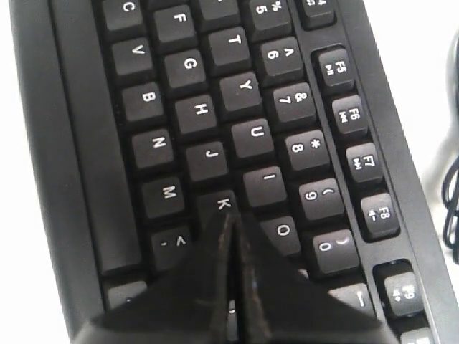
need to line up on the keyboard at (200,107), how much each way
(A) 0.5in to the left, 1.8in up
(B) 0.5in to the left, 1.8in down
A

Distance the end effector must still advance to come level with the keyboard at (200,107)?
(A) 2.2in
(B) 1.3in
B

